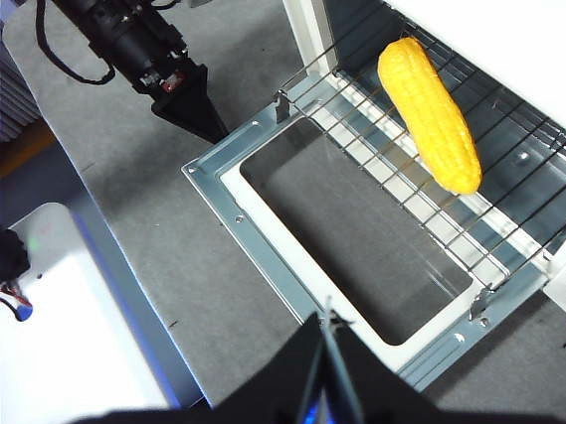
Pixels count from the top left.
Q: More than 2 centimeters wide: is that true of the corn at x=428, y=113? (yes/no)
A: Yes.
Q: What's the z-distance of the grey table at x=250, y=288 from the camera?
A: About 41.5 centimeters.
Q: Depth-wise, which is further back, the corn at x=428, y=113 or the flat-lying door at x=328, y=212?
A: The flat-lying door.
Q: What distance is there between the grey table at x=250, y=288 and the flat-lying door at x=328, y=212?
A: About 10.3 centimeters.
